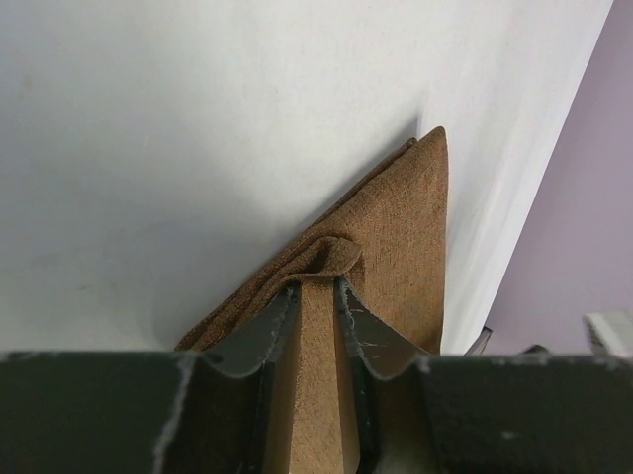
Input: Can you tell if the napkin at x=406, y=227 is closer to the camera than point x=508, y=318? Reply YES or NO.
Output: YES
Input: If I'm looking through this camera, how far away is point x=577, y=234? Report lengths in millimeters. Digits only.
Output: 572
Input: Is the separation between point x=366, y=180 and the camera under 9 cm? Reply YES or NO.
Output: NO
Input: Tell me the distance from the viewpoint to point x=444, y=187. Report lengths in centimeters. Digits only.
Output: 19.7
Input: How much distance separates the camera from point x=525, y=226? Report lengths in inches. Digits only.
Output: 24.1
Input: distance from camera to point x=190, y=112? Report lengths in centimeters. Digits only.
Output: 9.5
